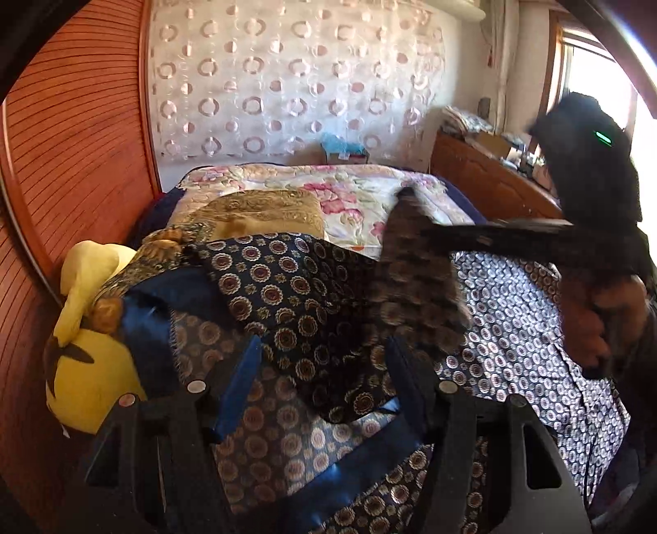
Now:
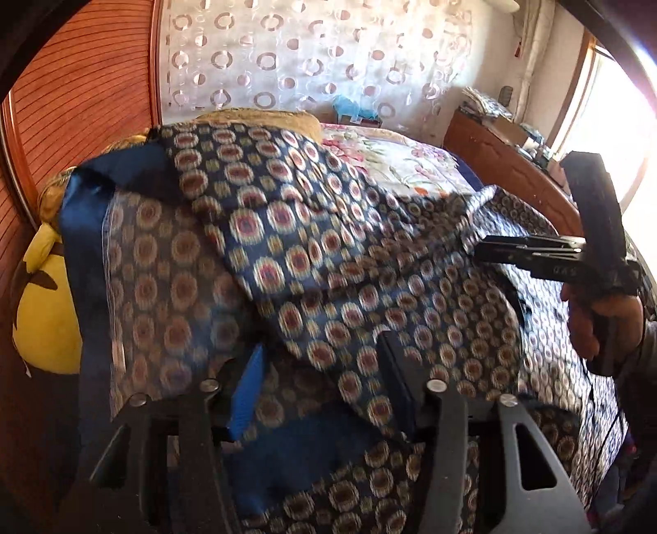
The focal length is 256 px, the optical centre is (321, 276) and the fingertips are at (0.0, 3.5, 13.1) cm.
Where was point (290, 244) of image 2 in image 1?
[316, 344]
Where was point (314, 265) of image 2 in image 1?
[332, 352]
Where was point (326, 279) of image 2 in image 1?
[341, 359]
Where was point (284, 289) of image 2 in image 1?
[315, 375]
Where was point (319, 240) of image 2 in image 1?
[335, 331]
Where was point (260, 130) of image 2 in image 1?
[278, 242]
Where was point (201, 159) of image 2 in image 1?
[240, 282]
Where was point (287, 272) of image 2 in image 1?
[316, 364]
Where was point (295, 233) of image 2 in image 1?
[318, 334]
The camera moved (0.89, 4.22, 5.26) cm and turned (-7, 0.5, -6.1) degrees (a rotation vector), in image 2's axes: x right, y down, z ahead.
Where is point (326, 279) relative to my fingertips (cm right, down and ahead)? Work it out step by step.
In image 1: (341, 359)
Lens distortion: too large to triangulate
Depth by eye ~ 13.9 cm
Right of the camera = (x - centre x) * depth / focal length = (326 - 321) * 13.9 / 256 = 0.3 cm
Down from the camera = (y - centre y) * depth / focal length = (279 - 276) * 13.9 / 256 = 0.2 cm
Offset = (right, down, depth) - fingertips = (0.3, 0.2, 13.9) - (0.0, 3.5, 13.1) = (0.3, -3.3, 0.8) cm
Between the fingers? no
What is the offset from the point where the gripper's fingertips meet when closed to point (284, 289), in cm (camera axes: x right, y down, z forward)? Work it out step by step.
In image 1: (315, 375)
Lens distortion: too large to triangulate
Depth by eye ~ 11.9 cm
Right of the camera = (x - centre x) * depth / focal length = (284 - 321) * 11.9 / 256 = -1.7 cm
Down from the camera = (y - centre y) * depth / focal length = (289 - 276) * 11.9 / 256 = 0.6 cm
Offset = (right, down, depth) - fingertips = (-1.7, 0.6, 11.9) - (0.0, 3.5, 13.1) = (-1.7, -2.9, -1.2) cm
Between the fingers? no
